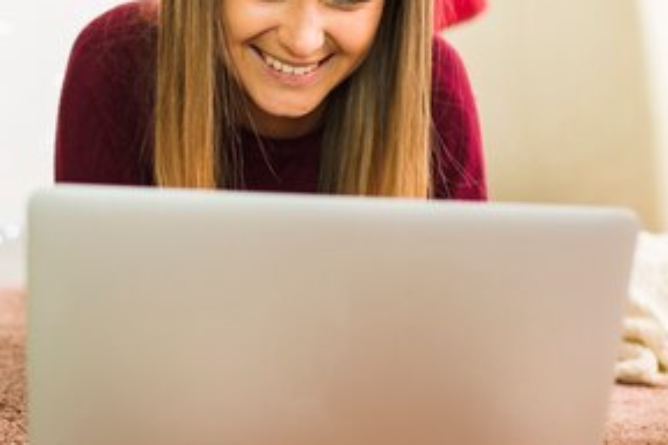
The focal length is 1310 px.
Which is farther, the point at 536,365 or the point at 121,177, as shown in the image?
the point at 121,177

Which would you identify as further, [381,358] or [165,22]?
[165,22]

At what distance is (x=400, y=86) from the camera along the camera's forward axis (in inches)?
51.1

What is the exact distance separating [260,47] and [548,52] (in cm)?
144

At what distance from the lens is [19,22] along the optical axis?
2904 millimetres

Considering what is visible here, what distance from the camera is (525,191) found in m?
2.64

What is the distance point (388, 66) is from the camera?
4.27 ft

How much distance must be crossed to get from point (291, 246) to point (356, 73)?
0.60 meters

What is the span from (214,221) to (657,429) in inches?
30.6

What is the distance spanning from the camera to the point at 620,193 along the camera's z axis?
2456 millimetres

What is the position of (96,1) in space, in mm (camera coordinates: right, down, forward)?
(-550, -512, 3015)

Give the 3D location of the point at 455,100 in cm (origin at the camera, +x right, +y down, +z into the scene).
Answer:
(14, -14, 148)

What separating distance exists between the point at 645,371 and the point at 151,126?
2.25 feet

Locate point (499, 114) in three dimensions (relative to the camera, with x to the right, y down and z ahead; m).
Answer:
(0.34, -0.22, 2.69)

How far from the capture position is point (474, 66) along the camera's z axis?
274 centimetres

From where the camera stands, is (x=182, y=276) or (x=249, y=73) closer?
(x=182, y=276)

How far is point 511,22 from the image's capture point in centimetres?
266

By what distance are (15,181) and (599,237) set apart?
7.69 feet

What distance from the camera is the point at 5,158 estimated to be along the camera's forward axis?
2.92 metres

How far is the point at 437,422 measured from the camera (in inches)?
31.7

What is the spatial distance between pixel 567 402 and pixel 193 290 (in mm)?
241
